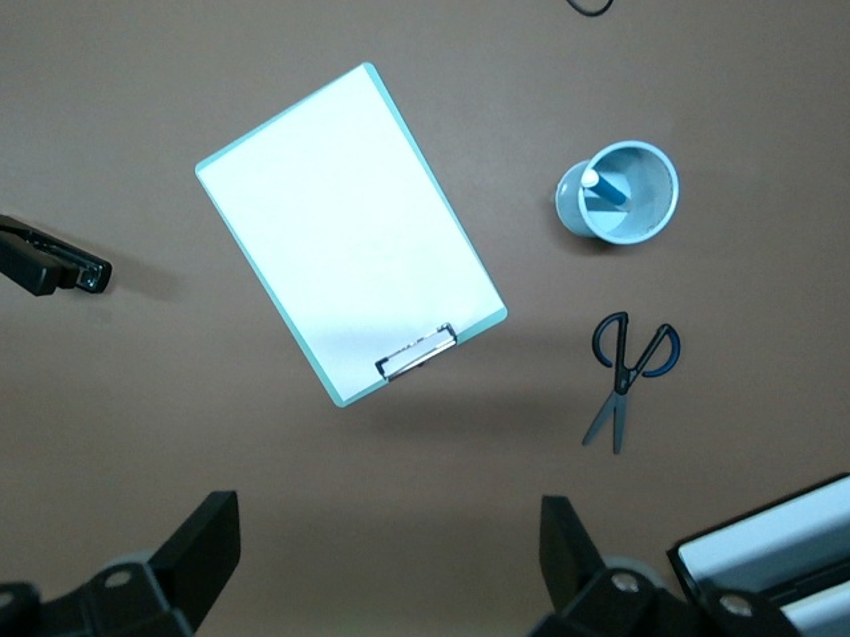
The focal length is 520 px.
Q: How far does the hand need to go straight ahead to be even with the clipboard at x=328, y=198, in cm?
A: 41.0 cm
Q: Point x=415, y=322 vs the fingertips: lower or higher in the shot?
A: higher
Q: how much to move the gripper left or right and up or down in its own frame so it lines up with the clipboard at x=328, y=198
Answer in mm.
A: 92 mm left; 146 mm up
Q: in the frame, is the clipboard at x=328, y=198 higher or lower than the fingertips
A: higher
